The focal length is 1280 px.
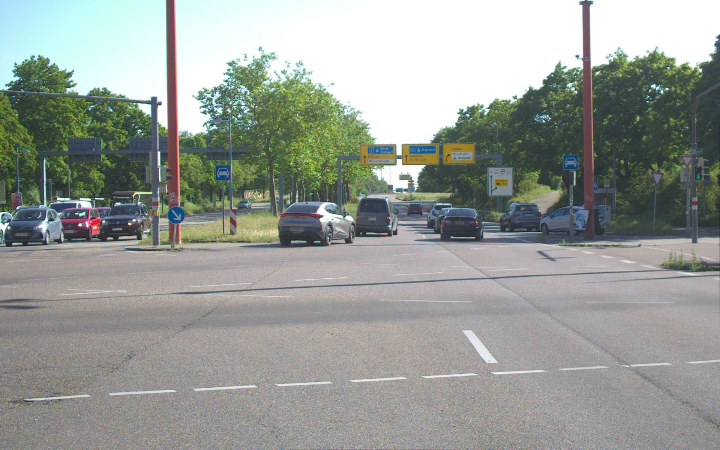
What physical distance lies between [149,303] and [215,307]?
1270 mm

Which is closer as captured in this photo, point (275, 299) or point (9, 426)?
point (9, 426)

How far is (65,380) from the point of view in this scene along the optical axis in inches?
449

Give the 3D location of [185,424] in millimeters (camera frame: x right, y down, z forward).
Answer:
(-1228, 1444, 9140)

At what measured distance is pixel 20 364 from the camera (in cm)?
1242

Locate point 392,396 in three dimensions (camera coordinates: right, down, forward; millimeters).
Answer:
(281, 1433, 10525)

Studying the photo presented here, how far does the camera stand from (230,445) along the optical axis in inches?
330

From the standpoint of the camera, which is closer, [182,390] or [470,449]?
[470,449]

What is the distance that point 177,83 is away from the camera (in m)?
47.9

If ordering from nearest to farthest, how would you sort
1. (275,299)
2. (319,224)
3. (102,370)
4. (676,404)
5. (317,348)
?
1. (676,404)
2. (102,370)
3. (317,348)
4. (275,299)
5. (319,224)

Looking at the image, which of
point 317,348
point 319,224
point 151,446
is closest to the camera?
point 151,446

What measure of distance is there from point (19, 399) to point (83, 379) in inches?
43.1

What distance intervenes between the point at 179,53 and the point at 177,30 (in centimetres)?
85

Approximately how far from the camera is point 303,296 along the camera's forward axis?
2108 centimetres

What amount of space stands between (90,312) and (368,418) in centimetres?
941

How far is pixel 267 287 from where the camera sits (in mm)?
23341

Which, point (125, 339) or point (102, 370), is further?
point (125, 339)

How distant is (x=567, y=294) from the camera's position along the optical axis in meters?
21.4

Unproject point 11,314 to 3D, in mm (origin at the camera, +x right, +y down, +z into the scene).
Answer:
(-4781, 1292, 17761)

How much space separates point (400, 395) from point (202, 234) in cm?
3943

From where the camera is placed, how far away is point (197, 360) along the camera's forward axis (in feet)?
41.7

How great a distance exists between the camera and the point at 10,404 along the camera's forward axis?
10.1m

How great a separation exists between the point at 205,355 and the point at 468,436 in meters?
4.90
